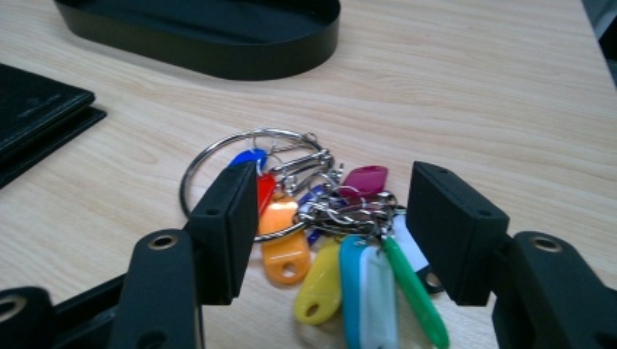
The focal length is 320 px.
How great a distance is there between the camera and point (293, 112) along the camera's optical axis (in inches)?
8.89

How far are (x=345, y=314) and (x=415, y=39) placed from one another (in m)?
0.28

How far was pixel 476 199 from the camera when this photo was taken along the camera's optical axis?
3.14 inches

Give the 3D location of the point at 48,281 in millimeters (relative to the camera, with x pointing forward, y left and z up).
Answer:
(140, 116, -48)

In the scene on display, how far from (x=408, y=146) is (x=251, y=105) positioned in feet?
0.37

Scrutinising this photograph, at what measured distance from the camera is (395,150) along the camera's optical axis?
0.661ft

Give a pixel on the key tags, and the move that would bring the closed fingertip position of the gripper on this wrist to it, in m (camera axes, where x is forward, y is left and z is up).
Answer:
(342, 240), offset (0.020, -0.006, -0.021)

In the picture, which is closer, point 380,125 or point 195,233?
point 195,233

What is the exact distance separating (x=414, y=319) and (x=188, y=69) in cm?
24.4

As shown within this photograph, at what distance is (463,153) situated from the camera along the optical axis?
0.659 feet

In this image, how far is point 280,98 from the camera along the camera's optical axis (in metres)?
0.24

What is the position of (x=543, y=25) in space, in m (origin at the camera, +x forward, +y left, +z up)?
(0.338, -0.254, 0.161)

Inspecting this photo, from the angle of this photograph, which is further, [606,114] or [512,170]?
[606,114]

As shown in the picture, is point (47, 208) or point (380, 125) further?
point (380, 125)

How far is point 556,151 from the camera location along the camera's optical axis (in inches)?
8.04

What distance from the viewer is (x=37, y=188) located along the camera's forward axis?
17.5cm

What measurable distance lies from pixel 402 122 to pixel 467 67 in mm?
107

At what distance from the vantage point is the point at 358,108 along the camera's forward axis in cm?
23.1
